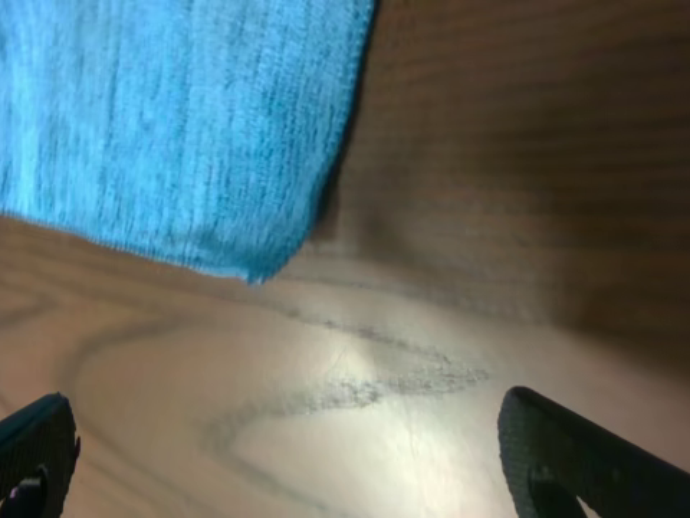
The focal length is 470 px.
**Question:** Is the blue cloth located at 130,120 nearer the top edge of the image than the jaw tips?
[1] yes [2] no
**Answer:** 1

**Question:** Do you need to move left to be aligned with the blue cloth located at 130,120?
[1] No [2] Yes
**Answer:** 2

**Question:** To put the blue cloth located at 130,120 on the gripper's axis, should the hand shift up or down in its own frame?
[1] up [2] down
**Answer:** 1

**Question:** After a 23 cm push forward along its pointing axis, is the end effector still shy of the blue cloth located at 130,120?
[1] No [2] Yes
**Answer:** 1

